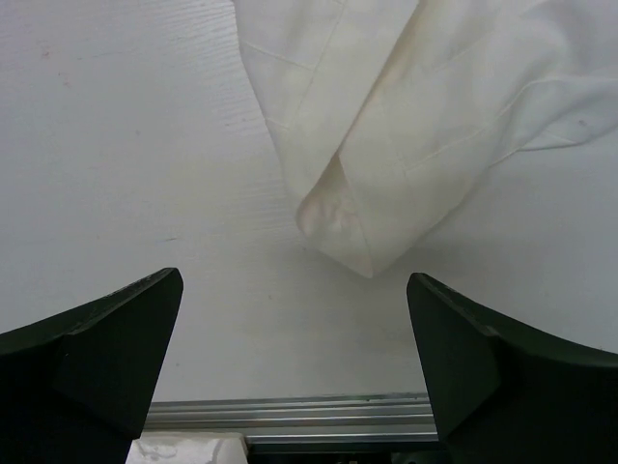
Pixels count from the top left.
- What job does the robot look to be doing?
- Probably handling or folding a white cloth
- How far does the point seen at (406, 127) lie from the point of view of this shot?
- Approx. 21.7 cm.
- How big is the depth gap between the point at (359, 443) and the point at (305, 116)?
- Approx. 9.5 cm.
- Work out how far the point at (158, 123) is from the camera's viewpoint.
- Approx. 26.1 cm.
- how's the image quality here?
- Dim and a bit soft, but readable
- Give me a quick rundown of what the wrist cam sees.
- A cream-white piece of fabric lies folded on a pale, lightly marked tabletop, with one corner pointing down toward the camera's lower edge. Two dark gripper fingers come in from the bottom left and right. A ridged metallic strip runs along the table's near edge, with something white and crumpled below it at the lower left.
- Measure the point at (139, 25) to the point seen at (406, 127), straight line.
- Approx. 18.1 cm.
